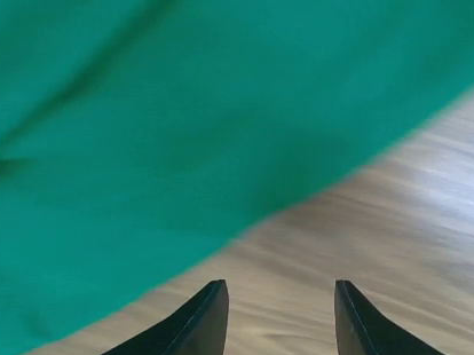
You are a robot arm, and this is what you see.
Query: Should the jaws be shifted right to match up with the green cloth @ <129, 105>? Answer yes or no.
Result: No.
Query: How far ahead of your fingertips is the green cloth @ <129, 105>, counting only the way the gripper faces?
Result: About 0.057 meters.
